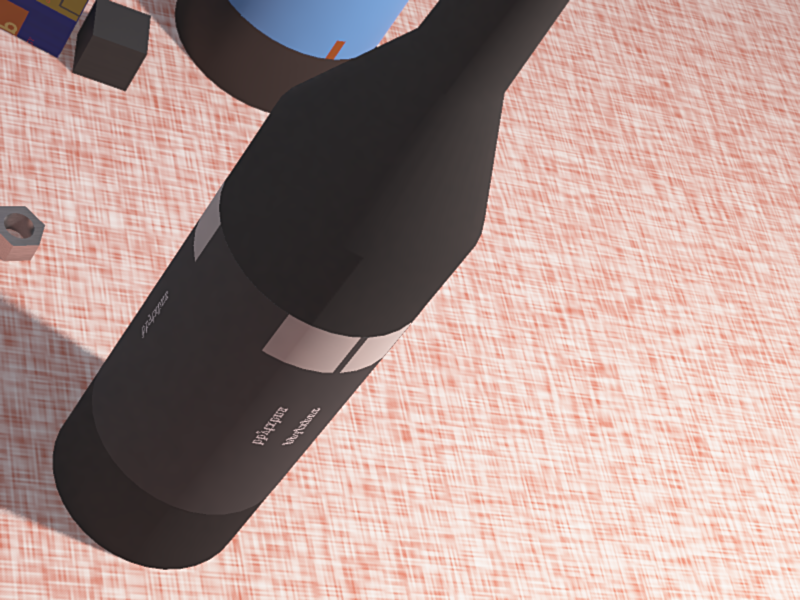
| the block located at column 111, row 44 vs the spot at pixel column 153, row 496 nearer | the spot at pixel column 153, row 496 |
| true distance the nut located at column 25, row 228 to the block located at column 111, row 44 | 0.102 m |
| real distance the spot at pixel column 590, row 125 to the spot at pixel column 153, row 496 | 0.398 m |
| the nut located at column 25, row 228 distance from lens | 0.784 m |
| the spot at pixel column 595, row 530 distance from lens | 0.843 m |
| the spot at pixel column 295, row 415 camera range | 0.658 m |
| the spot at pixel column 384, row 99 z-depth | 0.582 m |
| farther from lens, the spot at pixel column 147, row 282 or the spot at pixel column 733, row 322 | the spot at pixel column 733, row 322 |
